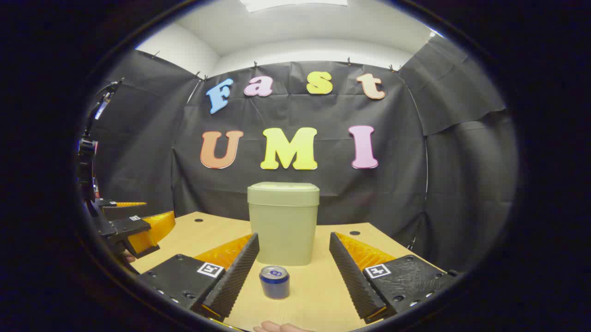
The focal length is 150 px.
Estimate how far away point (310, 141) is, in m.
0.905
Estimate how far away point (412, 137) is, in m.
0.739
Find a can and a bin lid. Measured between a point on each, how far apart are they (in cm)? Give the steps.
Can: at (274, 275), depth: about 23.7 cm
Bin lid: at (278, 194), depth: about 37.9 cm
Offset in the image plane: about 18.9 cm
Depth offset = 37.9 - 23.7 = 14.2 cm
Straight-line distance = sqrt(offset in the image plane^2 + depth offset^2) = sqrt(18.9^2 + 14.2^2) = 23.6 cm
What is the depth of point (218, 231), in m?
0.615
